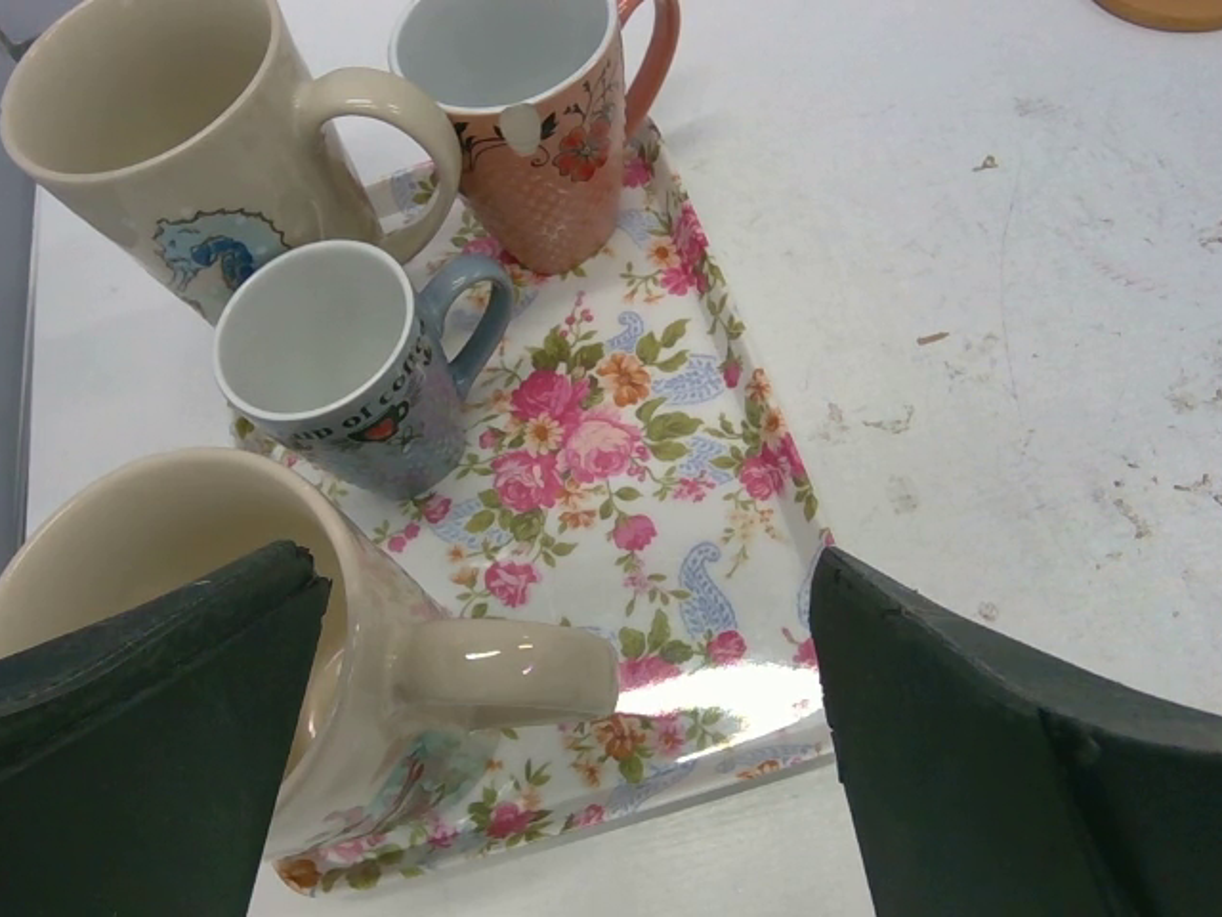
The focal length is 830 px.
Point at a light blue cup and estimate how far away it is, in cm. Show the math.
Location: (289, 329)
Edges: (313, 462), (386, 255)
Span in the image = √((386 − 313)² + (462 − 255)²) = 219 px
True span ≈ 7.1 cm
Distance from the camera = focal length × true span ÷ span in the image = 830 × 7.1 ÷ 219 = 26.9 cm
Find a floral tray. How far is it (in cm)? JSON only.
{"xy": [621, 520], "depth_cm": 31.4}
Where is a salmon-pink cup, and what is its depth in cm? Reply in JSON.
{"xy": [514, 62], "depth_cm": 31.9}
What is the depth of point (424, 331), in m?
0.266
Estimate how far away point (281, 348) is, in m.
0.285
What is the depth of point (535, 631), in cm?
18.5
